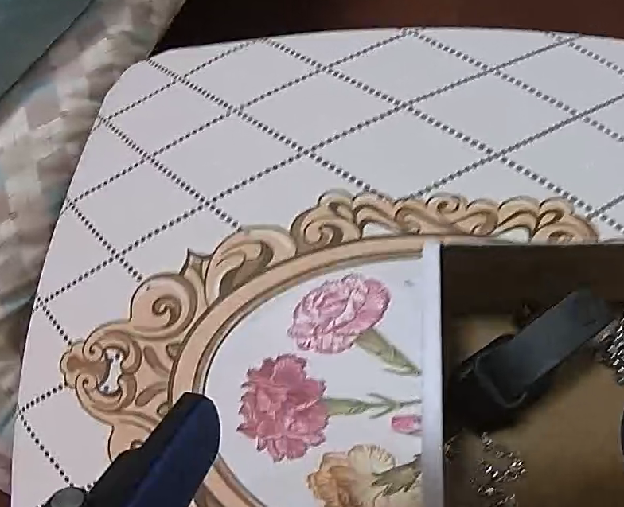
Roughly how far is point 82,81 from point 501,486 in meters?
0.400

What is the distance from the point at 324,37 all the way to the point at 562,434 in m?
0.277

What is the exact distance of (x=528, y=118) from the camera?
0.815ft

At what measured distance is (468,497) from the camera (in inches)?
6.96

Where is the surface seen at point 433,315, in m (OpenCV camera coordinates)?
(0.037, 0.019, 0.145)

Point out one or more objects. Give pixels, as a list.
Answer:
- finer silver necklace (489, 477)

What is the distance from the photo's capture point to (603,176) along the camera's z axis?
0.736 feet

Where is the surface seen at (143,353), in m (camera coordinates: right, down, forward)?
(-0.088, 0.050, 0.238)

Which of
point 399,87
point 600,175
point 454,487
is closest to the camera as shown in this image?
point 454,487

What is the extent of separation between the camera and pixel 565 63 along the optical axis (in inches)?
10.25

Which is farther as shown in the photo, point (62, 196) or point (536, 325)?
point (62, 196)

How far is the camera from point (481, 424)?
7.31 inches

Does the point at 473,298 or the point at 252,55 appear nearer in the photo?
the point at 473,298

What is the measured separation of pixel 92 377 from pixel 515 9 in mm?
1022

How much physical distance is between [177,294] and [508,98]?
21.5 centimetres

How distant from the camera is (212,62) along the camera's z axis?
31.9 centimetres

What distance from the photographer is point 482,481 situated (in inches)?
7.01

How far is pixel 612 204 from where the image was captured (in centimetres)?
21.7
